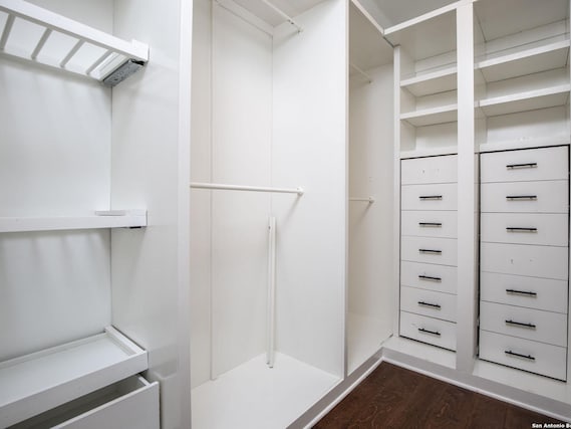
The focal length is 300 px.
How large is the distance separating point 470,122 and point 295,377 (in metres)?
1.79

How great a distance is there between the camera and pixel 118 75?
122cm

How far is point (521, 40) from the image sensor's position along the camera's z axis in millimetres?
1938

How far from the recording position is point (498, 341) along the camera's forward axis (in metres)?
1.78

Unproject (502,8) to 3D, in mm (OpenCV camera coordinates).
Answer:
(1308, -1240, 1727)

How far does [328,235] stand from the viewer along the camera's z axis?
5.50 feet

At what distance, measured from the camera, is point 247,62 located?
5.92 ft

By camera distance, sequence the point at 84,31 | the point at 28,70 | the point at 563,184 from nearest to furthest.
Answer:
the point at 84,31, the point at 28,70, the point at 563,184

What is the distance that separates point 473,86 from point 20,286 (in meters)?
2.38

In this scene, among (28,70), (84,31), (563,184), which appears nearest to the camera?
(84,31)

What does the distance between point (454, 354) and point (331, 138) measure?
1.61m

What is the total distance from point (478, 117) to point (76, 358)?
2.40m

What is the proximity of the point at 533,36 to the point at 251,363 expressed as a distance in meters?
2.80

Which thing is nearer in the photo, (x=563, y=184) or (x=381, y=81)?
(x=563, y=184)

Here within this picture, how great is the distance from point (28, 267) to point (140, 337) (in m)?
0.48

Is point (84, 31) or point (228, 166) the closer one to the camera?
point (84, 31)

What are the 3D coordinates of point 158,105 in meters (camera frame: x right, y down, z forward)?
(-0.45, -0.38, 1.06)

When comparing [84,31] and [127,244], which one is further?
[127,244]

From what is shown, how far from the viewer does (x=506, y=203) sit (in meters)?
1.75

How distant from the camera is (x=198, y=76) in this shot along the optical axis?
1581 millimetres

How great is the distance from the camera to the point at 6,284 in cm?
109

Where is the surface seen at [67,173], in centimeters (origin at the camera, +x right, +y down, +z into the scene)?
(-87, -17, 122)

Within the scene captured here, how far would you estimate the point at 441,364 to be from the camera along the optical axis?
179cm
